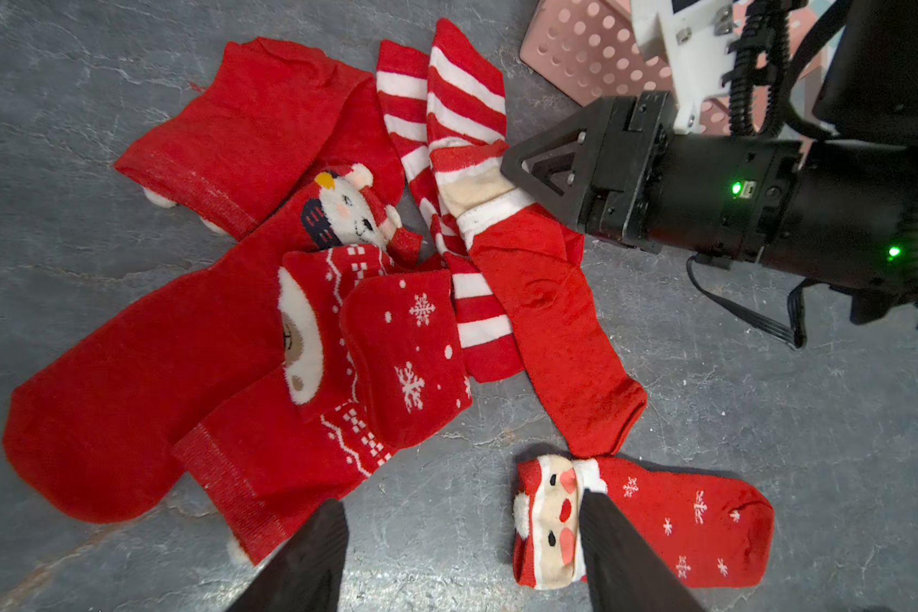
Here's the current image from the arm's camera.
The Santa sock near <594, 400> is not as close as the snowflake sock near <396, 314> to which side edge of the photo, left or right?
Answer: left
Reading this photo left to right like a line of text, which comes first, the snowflake sock near <396, 314> or the Santa sock near <594, 400>?
Answer: the snowflake sock
Would the camera flash's light be stronger by the time it reached the Santa sock near <594, 400> than at the snowflake sock near <396, 314>?
Answer: no
